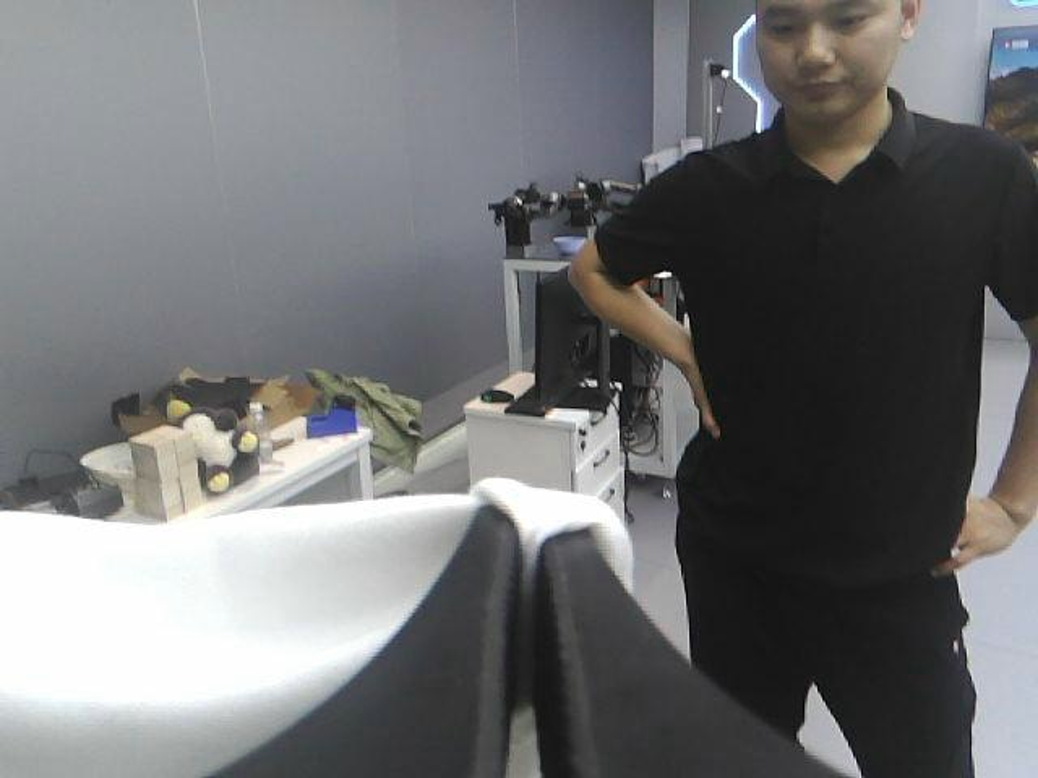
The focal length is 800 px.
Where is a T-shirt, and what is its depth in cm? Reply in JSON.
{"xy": [834, 295], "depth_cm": 95.7}
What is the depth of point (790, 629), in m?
1.142
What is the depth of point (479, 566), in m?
0.097
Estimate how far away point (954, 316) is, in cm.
94.4
